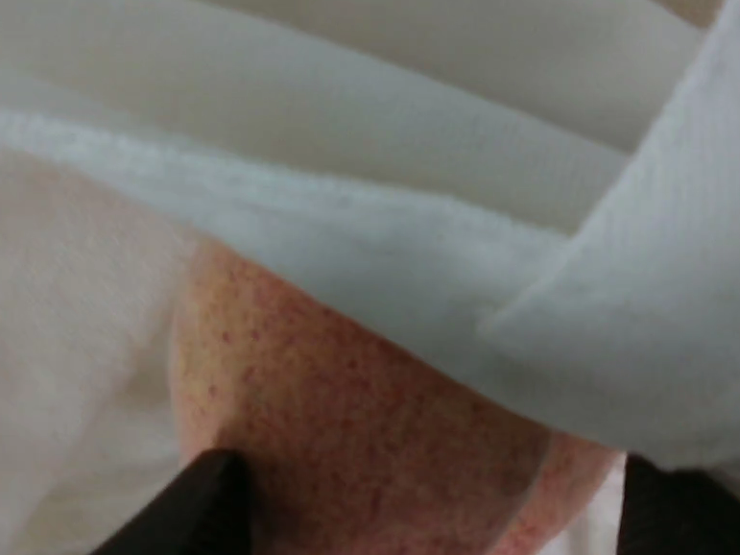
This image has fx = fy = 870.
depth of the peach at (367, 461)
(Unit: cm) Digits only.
9.8
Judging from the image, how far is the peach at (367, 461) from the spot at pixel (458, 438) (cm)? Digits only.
1.1
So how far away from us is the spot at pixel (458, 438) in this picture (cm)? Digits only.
9.7
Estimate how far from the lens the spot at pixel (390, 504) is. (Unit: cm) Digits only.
9.8
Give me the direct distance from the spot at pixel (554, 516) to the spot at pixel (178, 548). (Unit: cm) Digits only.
4.5
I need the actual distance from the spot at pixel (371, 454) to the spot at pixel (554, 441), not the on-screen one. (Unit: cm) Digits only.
2.1
